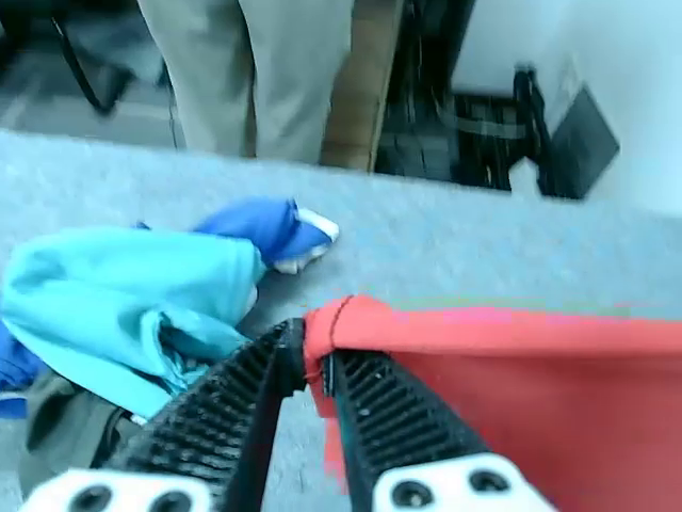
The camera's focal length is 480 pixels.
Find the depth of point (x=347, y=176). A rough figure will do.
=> ~59 cm
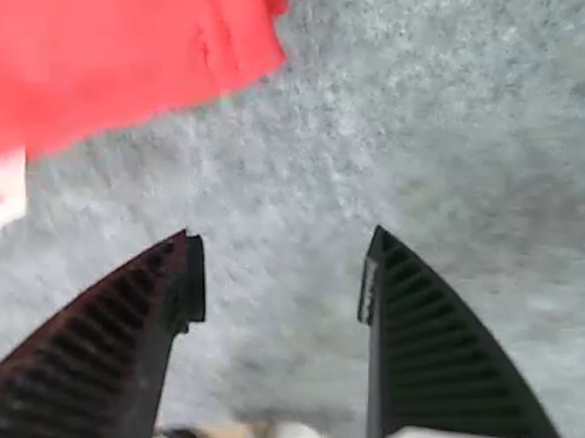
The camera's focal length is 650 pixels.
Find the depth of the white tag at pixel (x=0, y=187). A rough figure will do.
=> ~15 cm
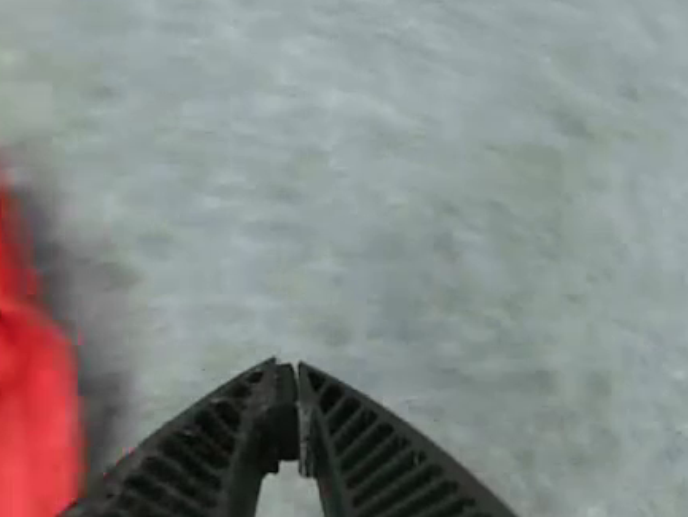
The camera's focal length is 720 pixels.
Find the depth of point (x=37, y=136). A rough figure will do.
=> ~20 cm
